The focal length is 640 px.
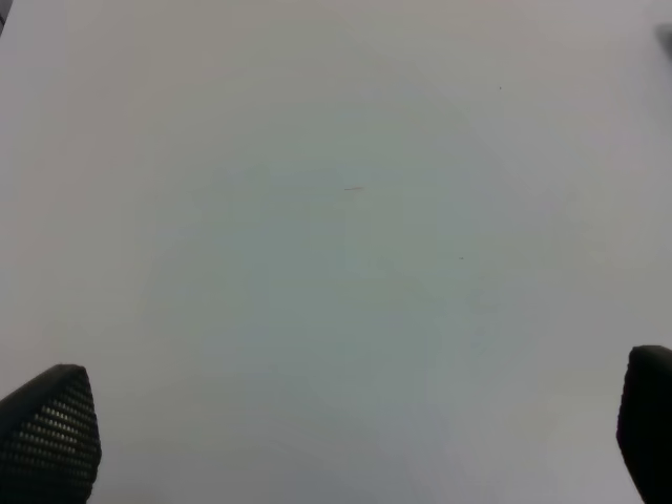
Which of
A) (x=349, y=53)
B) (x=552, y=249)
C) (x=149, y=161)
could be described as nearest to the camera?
(x=552, y=249)

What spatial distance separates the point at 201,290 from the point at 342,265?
0.093m

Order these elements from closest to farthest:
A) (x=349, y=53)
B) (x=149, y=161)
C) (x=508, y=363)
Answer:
(x=508, y=363) < (x=149, y=161) < (x=349, y=53)

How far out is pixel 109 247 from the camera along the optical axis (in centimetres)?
43.1

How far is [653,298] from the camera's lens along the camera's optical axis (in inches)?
15.77

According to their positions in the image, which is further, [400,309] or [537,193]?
[537,193]

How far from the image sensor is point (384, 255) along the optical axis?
0.423m

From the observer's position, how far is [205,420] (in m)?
0.363

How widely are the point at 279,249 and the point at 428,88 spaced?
0.188m

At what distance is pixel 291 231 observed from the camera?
43.6cm

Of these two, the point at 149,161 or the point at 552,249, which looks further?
the point at 149,161

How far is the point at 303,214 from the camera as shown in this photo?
17.47 inches

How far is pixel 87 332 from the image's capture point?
395mm

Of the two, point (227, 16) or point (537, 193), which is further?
point (227, 16)

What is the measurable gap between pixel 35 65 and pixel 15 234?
17.6 centimetres

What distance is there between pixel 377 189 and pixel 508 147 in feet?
0.342

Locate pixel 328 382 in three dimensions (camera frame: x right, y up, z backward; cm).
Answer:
(-0.6, -7.6, -37.4)

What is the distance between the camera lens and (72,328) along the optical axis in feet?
1.300

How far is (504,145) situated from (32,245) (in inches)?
13.29

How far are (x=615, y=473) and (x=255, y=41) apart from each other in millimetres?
420

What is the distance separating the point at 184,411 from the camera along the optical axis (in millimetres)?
366

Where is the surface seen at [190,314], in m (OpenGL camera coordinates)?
(-0.093, -0.038, -0.402)

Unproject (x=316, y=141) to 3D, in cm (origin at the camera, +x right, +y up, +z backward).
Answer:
(-1.7, 8.4, -48.2)
